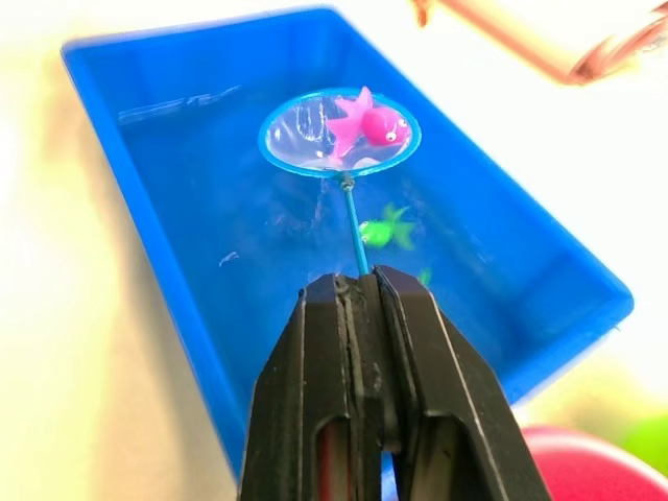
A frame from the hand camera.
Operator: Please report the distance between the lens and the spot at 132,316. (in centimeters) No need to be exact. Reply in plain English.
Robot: The estimated depth of the spot at 132,316 from the camera is 22cm.
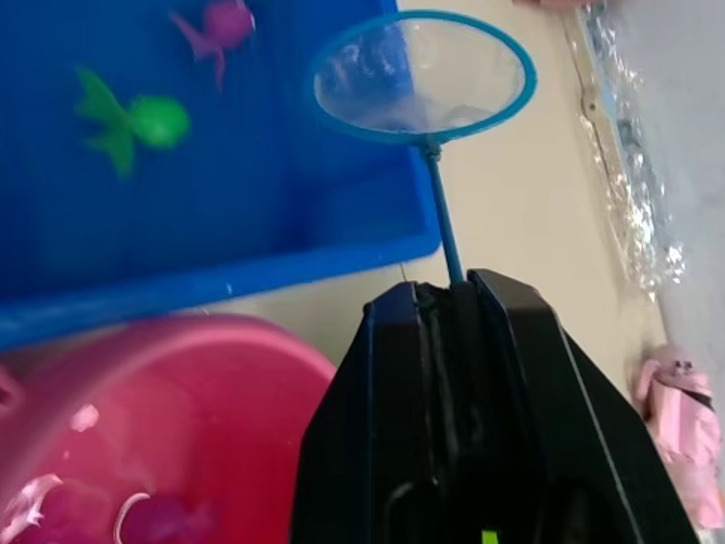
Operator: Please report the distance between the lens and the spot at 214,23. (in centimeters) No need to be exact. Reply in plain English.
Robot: The estimated depth of the spot at 214,23 from the camera is 24cm.
